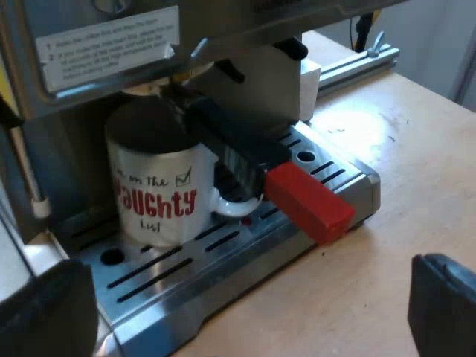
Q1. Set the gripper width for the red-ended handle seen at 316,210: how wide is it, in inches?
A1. My estimate is 1 inch.

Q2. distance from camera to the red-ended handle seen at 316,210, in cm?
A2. 22 centimeters, roughly.

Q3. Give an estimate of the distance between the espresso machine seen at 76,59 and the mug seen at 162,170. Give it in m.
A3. 0.13 meters or so.

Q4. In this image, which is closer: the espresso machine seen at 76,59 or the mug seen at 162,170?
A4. The espresso machine is closest.

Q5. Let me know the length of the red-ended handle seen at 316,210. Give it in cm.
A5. It's about 5 centimeters long.

